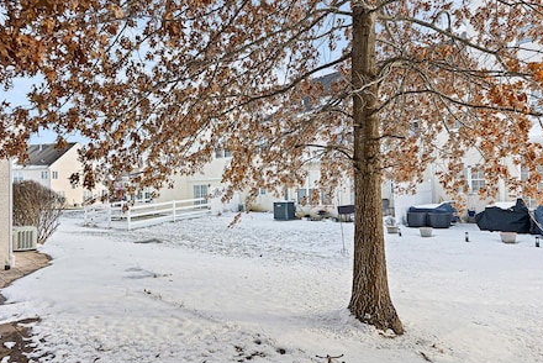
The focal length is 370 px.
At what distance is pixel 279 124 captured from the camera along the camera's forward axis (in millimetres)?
6431

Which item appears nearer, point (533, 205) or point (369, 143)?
point (369, 143)

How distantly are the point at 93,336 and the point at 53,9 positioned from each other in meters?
3.85

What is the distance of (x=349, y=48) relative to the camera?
7.20 metres

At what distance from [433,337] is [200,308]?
10.9 feet

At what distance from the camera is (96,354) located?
3.89m

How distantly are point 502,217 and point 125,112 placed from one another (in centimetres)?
1492

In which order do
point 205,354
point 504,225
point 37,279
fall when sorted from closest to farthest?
point 205,354 < point 37,279 < point 504,225

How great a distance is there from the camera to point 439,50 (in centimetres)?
579

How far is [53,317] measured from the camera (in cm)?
492

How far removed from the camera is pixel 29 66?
2530 mm

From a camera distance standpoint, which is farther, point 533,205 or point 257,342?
point 533,205

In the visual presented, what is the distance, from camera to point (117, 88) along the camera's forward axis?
4.22 metres

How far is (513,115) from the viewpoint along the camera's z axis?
5.13 meters

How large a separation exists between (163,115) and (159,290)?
137 inches

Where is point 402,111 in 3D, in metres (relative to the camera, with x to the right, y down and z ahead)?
(2.25, -1.22, 6.87)

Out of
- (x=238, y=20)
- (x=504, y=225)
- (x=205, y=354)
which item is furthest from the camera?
(x=504, y=225)

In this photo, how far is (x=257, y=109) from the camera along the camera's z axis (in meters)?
5.98

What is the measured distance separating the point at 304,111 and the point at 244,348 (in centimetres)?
446

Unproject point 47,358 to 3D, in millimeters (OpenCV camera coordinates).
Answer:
(-2460, 1945, 3717)

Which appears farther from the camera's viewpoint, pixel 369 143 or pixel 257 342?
pixel 369 143

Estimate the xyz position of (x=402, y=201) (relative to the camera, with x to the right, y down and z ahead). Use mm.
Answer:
(5768, 929, 17549)

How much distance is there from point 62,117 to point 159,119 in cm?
125
